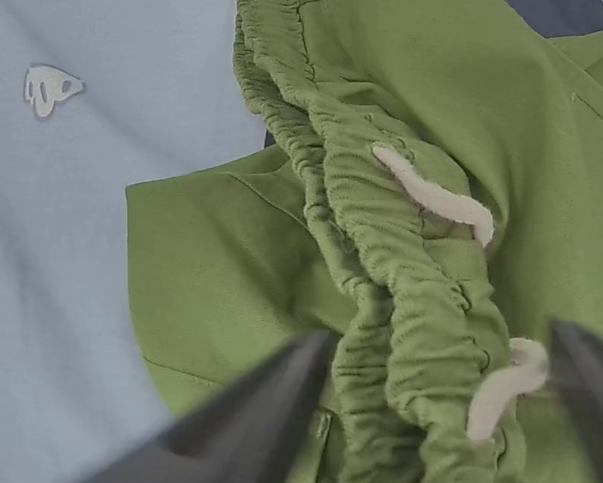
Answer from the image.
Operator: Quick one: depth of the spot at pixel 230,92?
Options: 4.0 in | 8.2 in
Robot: 8.2 in
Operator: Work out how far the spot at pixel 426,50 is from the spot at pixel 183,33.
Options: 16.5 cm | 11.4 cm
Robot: 16.5 cm
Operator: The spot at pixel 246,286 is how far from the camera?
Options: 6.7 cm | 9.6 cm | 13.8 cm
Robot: 13.8 cm
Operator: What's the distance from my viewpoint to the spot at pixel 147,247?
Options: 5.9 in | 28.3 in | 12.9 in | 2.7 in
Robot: 5.9 in
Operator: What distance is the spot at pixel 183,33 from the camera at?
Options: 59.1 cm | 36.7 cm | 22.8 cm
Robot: 22.8 cm
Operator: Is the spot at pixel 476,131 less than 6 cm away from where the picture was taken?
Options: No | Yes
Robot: No
